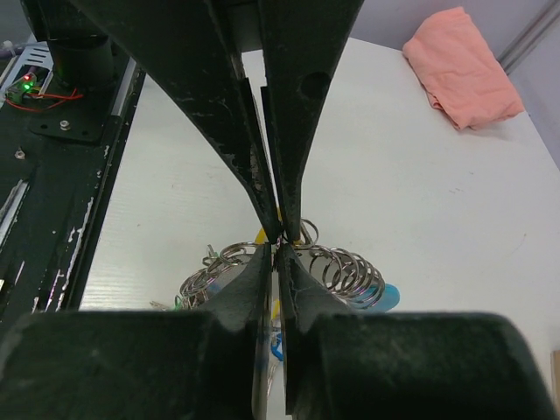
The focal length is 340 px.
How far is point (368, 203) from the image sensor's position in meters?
0.438

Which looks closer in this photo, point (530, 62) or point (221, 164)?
point (221, 164)

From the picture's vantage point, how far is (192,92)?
7.8cm

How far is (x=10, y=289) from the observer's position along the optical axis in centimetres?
28.2

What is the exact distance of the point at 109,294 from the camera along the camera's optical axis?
0.303 metres

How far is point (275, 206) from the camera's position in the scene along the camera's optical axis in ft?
0.411

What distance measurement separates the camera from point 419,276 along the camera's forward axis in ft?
1.313

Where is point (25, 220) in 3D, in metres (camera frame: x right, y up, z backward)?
(-0.235, -0.009, -0.312)

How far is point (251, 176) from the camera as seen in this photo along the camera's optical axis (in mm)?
109

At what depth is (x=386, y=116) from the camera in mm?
538

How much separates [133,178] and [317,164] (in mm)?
223

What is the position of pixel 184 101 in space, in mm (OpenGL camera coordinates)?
(-23, 26, -81)

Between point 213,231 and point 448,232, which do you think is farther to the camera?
point 448,232

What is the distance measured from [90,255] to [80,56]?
213 millimetres

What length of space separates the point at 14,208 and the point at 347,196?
35.4 cm

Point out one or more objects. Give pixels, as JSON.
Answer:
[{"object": "light-blue tag", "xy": [385, 297]}]

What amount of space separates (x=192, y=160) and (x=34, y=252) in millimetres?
181
